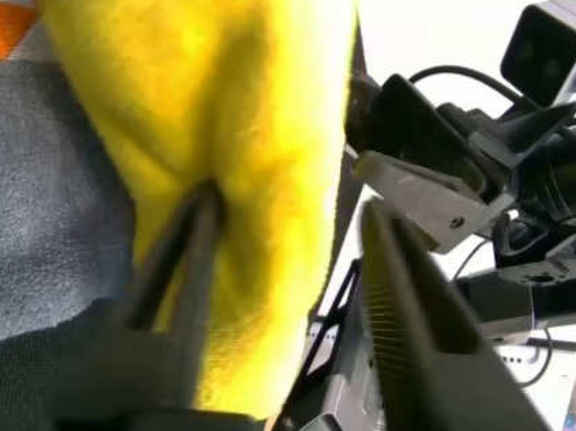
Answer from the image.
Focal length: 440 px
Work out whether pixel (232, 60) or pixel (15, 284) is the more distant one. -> pixel (15, 284)
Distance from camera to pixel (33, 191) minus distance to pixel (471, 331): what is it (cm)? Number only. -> 4.3
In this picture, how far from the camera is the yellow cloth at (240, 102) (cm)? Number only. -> 11.1
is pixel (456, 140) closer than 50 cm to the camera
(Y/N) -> Y
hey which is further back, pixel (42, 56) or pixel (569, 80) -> pixel (569, 80)
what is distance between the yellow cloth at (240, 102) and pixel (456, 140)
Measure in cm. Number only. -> 15.8
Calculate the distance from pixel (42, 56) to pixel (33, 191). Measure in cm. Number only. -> 4.1
